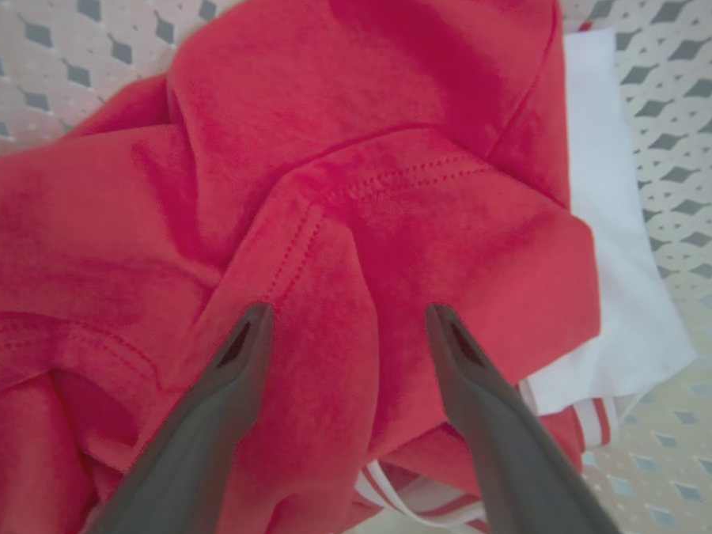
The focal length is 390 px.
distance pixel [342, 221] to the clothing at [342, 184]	1 centimetre
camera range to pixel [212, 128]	10 centimetres
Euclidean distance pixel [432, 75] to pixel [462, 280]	6 centimetres
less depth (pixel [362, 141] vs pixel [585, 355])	pixel [362, 141]
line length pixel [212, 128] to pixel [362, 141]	4 centimetres
